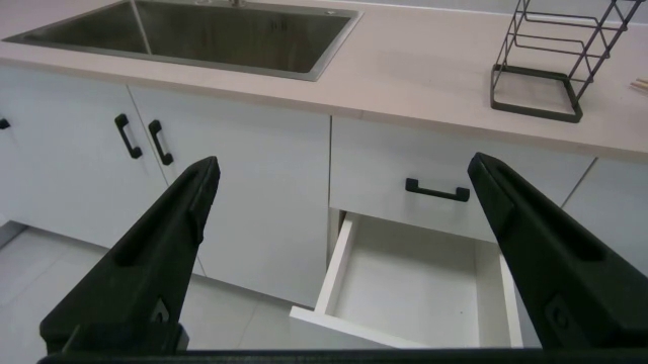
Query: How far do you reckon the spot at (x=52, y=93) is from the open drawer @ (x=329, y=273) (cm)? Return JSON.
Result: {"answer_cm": 66.4}
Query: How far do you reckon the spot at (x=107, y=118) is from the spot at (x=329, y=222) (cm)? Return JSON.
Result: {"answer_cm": 50.0}
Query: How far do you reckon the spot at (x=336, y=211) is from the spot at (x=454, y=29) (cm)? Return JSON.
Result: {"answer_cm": 51.5}
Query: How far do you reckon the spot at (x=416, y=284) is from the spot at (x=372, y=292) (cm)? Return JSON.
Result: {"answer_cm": 10.3}
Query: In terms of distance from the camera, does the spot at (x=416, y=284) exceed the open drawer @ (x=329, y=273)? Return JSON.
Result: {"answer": true}
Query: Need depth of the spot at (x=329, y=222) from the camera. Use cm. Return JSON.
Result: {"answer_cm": 69.9}
